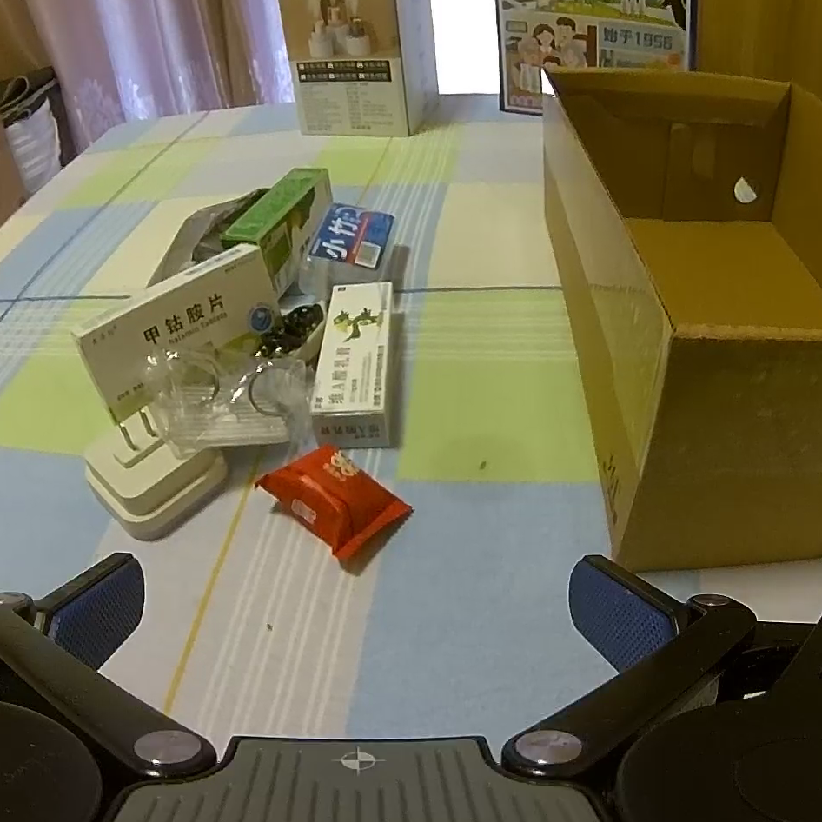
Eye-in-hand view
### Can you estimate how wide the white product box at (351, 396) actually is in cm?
4.0 cm

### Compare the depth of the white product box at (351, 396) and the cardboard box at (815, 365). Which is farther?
the white product box

